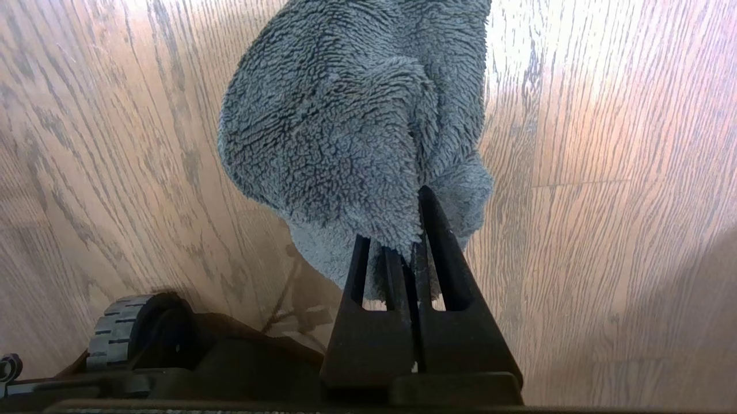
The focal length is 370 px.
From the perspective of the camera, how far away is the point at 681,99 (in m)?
0.421

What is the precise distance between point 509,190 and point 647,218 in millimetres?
196

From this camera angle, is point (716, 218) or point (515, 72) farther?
point (716, 218)

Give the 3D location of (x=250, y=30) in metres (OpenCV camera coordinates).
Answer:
(-0.127, -0.188, 0.387)

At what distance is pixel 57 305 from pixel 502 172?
0.633 meters

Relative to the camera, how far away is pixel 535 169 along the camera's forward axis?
0.450m

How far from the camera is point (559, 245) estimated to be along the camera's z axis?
49.3 centimetres

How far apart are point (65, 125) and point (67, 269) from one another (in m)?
0.203

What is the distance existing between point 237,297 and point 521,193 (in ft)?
1.345

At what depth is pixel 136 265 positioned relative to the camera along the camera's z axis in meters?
0.501

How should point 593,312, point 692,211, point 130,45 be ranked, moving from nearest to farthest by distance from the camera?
point 130,45
point 692,211
point 593,312

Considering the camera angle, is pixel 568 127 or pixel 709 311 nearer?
pixel 568 127

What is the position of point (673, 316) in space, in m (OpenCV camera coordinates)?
(0.456, 0.162, 0.550)

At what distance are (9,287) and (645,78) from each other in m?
0.850

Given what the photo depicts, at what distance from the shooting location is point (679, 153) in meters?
0.447

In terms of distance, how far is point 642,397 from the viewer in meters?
0.617

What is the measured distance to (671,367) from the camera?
23.41 inches

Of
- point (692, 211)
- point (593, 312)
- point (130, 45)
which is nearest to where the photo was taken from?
point (130, 45)

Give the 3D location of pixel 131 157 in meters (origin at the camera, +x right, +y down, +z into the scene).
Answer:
(-0.287, -0.062, 0.440)

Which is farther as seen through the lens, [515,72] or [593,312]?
[593,312]

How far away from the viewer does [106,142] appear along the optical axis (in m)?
0.432

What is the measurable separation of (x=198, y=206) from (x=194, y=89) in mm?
145

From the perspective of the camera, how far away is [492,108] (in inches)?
16.53
